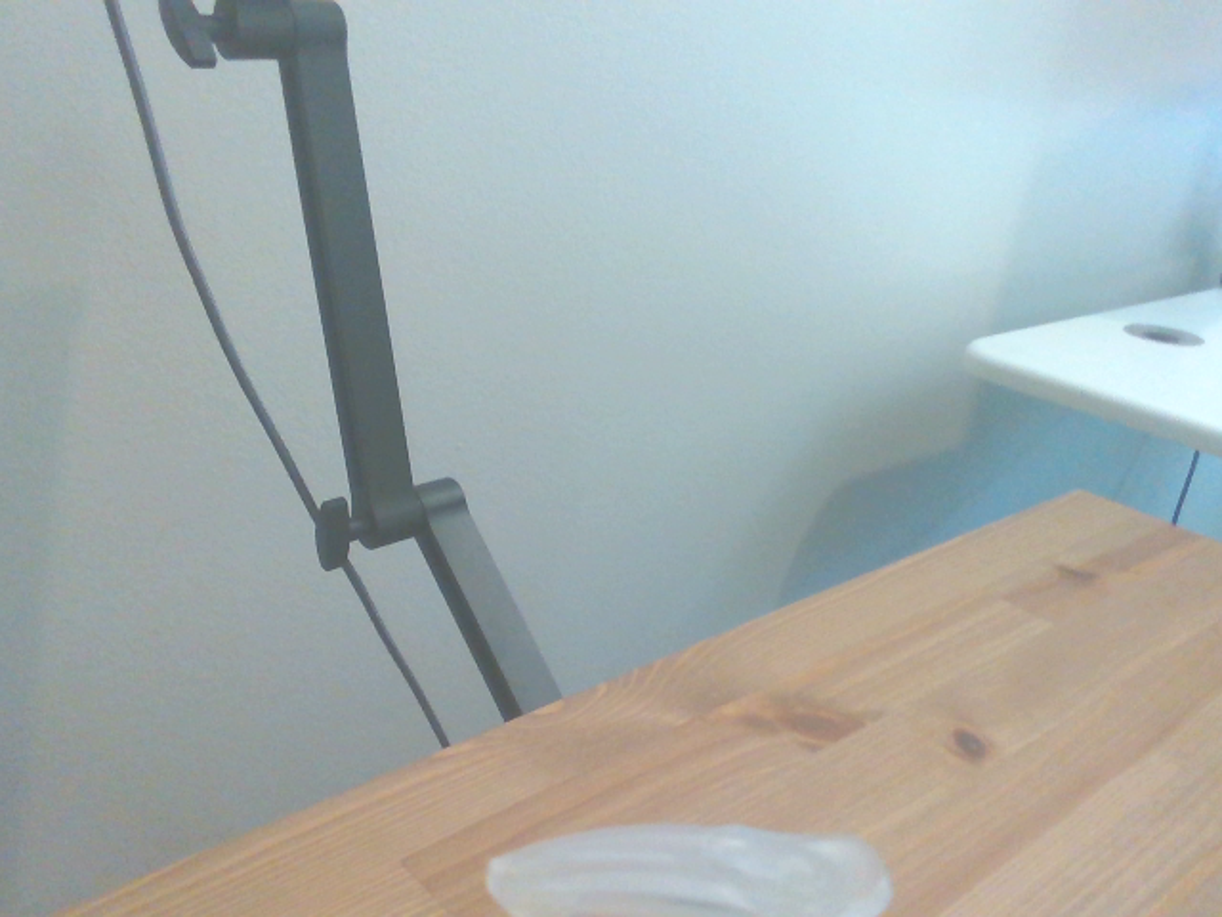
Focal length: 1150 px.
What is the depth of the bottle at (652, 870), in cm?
39.8
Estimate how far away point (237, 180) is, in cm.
62.7
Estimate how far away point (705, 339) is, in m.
0.897
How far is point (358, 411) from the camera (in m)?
0.527
